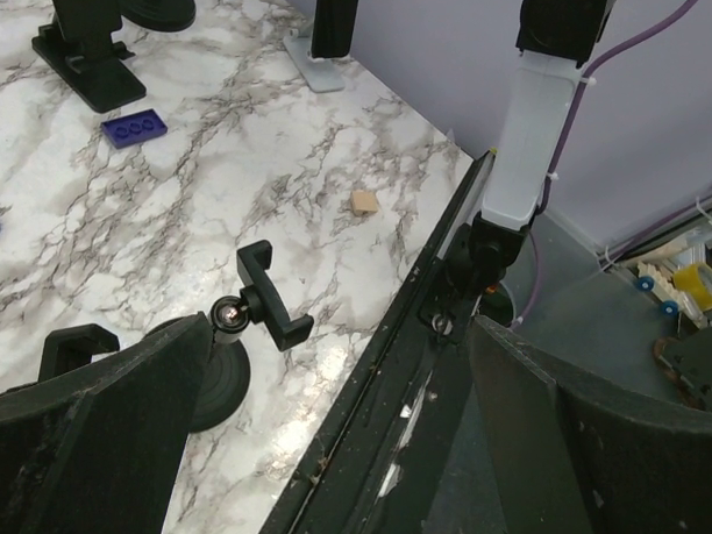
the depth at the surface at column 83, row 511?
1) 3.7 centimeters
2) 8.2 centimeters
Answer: 2)
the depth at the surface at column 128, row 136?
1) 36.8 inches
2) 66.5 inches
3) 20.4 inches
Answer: 3)
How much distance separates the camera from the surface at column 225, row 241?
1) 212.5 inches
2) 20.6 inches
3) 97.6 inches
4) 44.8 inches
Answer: 2)
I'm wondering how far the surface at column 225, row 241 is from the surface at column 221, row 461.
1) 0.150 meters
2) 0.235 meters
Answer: 2)
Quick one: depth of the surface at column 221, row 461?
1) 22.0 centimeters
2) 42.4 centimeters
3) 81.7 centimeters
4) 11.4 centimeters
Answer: 2)
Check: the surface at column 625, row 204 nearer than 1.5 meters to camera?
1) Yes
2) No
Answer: 1)
